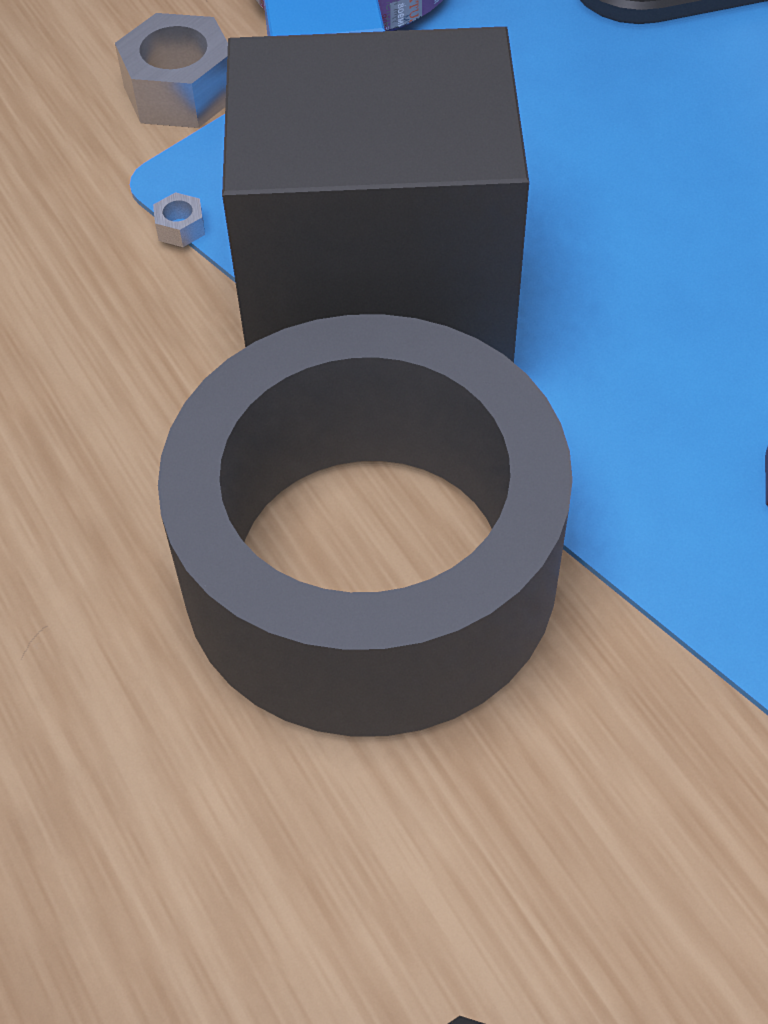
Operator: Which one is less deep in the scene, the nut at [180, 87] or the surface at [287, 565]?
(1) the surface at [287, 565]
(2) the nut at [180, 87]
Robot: 1
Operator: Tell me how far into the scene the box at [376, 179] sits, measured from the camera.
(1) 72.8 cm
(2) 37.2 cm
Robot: 2
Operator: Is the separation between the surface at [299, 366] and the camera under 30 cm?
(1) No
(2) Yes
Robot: 1
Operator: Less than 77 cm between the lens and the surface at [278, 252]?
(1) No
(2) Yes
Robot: 2
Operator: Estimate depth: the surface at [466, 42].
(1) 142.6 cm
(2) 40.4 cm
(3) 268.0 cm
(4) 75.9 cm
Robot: 2
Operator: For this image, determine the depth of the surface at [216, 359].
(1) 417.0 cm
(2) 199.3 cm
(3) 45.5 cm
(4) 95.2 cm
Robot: 3
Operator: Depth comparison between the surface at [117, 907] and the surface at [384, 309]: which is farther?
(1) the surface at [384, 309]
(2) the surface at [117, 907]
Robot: 1
